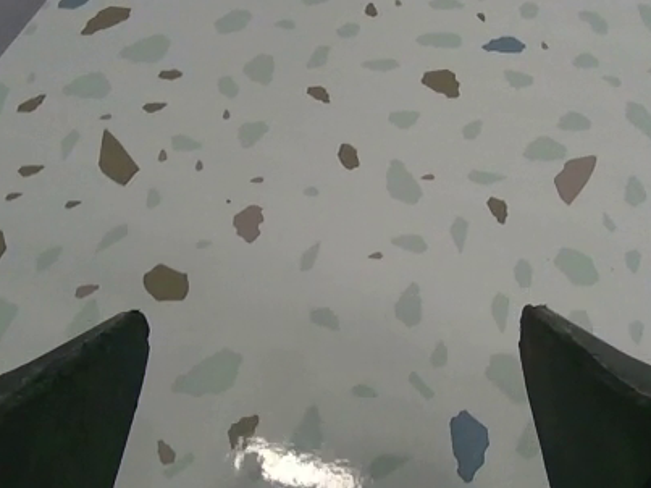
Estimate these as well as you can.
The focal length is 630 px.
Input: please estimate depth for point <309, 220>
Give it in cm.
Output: 25.0 centimetres
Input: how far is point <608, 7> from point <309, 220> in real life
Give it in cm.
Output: 18.6 centimetres
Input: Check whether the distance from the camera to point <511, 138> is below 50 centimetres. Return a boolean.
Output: true
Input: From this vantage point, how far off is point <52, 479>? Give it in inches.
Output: 4.2 inches
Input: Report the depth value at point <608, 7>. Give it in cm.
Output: 29.6 centimetres
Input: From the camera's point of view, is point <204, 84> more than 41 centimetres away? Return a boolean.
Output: false
